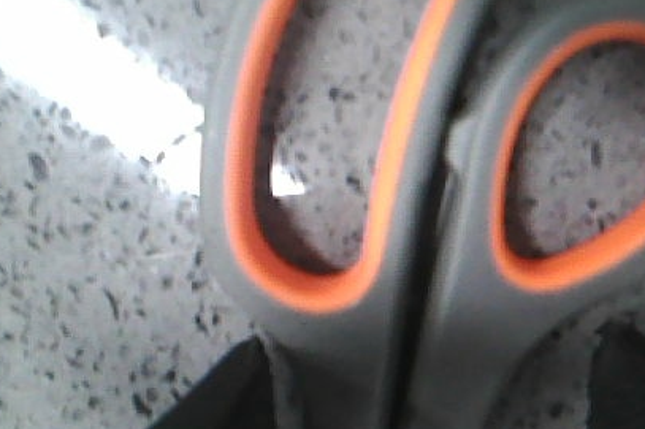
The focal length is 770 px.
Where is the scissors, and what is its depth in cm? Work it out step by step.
Position in the image: (398, 375)
Edges: (223, 52), (553, 324)
Size in pixels = √((553 − 223)² + (324 − 52)²) = 428 px
True size ≈ 6.4 cm
Depth = focal length × true size / size in pixels = 770 × 6.4 / 428 = 11.5 cm
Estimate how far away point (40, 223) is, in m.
0.125
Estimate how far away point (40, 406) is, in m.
0.130
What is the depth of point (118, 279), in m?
0.127
